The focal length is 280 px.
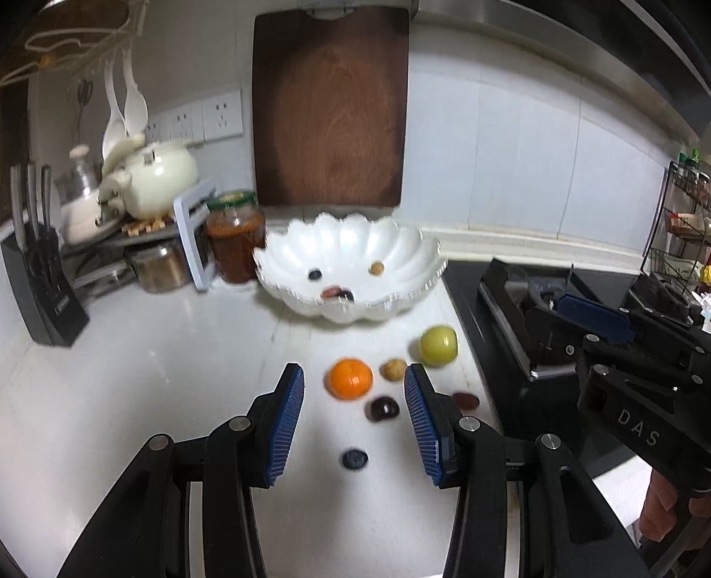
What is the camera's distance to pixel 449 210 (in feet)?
1.780

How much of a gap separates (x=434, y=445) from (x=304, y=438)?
209 millimetres

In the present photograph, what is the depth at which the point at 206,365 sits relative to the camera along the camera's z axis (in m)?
0.313

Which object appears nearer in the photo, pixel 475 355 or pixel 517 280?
pixel 475 355

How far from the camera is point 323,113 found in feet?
1.364

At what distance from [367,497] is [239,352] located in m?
0.232

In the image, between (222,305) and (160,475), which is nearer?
(160,475)

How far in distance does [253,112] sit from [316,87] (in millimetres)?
118

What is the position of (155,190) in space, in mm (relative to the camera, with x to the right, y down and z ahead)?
(-325, -163, 360)

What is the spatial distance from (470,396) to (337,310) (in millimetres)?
174

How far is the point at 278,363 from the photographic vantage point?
321 mm

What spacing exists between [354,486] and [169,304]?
1.350ft

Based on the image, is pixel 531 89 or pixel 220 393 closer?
pixel 220 393

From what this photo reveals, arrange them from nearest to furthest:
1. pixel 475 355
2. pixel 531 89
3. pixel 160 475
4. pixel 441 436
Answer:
pixel 160 475 < pixel 441 436 < pixel 475 355 < pixel 531 89

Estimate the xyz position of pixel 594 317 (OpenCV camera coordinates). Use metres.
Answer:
(0.145, 0.016, 0.126)

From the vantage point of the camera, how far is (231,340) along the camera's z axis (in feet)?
1.153

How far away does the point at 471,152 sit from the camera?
1.545 ft

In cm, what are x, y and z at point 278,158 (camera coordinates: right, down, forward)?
(-13.8, -23.5, 46.0)

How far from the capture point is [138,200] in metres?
0.352

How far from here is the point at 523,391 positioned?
0.895 feet

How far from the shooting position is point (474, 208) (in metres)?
0.537

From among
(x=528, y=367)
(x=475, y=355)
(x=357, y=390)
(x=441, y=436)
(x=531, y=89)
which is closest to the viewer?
(x=441, y=436)

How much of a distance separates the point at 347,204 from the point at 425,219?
6.54 inches
